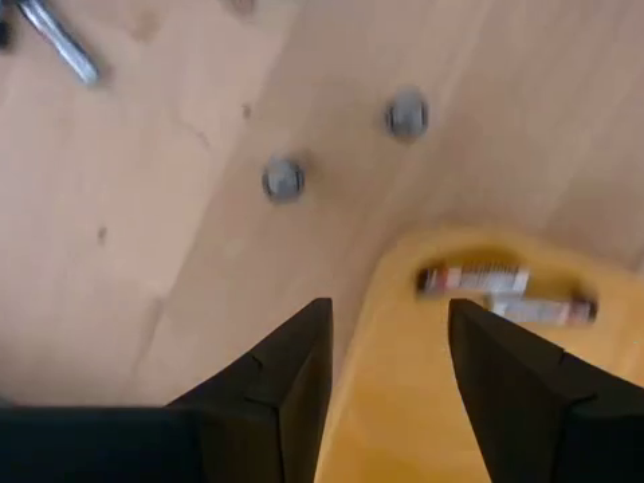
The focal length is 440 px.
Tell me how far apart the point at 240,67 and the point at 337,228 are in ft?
0.259

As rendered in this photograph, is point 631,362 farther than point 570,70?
Yes

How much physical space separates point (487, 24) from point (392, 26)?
40mm

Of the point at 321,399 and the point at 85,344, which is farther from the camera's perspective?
the point at 85,344

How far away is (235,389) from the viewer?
0.206ft

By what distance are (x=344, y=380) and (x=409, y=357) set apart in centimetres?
3.5

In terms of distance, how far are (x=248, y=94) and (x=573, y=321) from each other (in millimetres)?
184

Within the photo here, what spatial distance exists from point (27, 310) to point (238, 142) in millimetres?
129

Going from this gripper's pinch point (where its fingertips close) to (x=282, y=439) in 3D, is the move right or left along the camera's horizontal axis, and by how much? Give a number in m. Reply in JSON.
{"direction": "left", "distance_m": 0.025}

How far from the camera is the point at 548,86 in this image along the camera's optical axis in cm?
17.9

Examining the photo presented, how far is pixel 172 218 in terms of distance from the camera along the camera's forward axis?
200mm

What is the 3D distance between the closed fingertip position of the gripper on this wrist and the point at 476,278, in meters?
0.101

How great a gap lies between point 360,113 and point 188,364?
0.145 m

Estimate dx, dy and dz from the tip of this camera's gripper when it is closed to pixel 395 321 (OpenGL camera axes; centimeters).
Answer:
(1.7, -1.9, -10.0)

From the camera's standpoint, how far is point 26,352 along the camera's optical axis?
21.9cm

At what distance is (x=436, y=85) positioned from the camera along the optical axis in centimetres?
18.1

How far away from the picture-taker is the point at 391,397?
0.718ft

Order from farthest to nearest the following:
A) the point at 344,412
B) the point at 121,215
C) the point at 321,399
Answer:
the point at 344,412, the point at 121,215, the point at 321,399

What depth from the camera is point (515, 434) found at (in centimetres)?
7.0

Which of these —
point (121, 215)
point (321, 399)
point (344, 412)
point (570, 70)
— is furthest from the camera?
point (344, 412)

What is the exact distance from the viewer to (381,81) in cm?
18.2

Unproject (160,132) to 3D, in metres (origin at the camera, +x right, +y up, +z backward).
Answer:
(-0.068, 0.047, -0.191)

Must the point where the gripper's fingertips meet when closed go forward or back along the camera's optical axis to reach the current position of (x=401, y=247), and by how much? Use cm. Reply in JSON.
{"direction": "forward", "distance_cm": 9.1}

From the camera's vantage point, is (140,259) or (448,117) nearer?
(448,117)

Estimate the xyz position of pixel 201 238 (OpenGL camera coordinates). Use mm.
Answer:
(-54, 1, -202)

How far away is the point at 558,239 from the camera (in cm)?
19.5

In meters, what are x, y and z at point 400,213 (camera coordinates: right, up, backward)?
(0.036, 0.012, -0.196)
